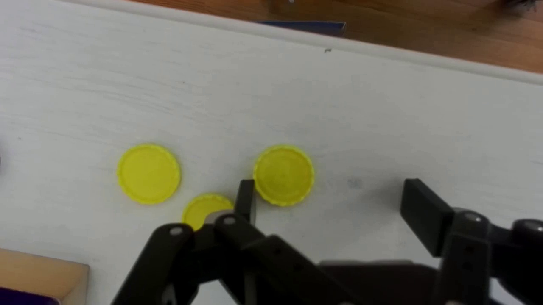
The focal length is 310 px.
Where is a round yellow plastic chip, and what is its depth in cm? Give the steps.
Position in the image: (147, 170)
Edge pixels: (126, 151), (170, 195)
Size in pixels = √((170 - 126)² + (195 - 151)²) = 62 px
Real size ≈ 3.2 cm
Depth = focal length · real size / size in pixels = 310 · 3.2 / 62 = 16.0 cm
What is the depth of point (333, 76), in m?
0.156
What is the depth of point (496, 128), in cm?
16.0
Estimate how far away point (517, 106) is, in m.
0.158
